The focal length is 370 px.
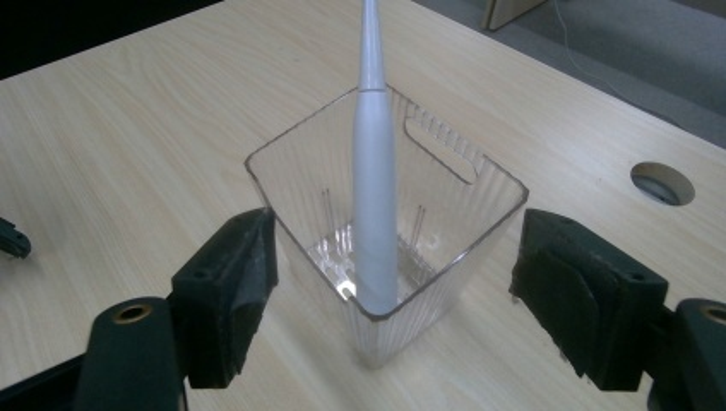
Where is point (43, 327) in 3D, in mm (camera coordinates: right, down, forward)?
(-211, 81, 244)

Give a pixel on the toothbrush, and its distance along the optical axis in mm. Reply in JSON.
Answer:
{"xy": [374, 197], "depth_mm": 199}

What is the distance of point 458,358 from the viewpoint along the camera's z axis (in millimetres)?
232

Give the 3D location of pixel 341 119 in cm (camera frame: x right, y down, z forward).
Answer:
(-1.2, -5.0, 21.5)

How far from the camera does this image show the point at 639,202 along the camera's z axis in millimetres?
304

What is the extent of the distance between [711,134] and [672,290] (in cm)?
137.1

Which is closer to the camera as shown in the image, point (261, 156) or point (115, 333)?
point (115, 333)

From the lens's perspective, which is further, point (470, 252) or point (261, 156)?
point (261, 156)

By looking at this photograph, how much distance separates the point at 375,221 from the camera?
0.659ft

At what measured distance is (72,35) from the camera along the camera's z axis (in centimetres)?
48.8

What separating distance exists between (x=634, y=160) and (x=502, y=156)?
119 mm

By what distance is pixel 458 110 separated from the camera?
0.37 meters

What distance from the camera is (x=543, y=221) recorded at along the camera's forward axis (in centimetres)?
8.8

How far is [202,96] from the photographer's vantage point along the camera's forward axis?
387mm

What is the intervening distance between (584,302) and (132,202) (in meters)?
0.33

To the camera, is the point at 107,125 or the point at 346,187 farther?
the point at 107,125

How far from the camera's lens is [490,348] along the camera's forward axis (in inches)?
9.28

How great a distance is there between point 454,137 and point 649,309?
0.13 metres
